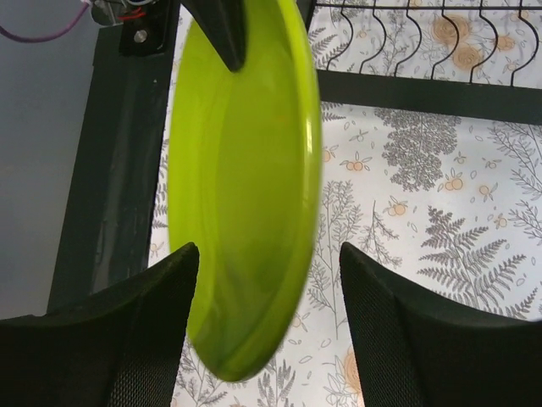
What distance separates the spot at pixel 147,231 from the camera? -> 0.382 m
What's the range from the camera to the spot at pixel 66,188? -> 0.424 m
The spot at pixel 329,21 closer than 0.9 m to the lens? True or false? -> true
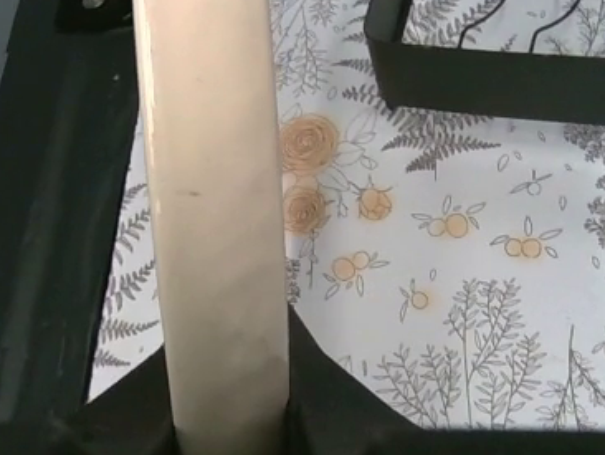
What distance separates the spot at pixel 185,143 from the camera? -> 0.075 m
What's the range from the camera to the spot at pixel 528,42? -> 0.365 m
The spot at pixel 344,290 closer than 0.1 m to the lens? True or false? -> false
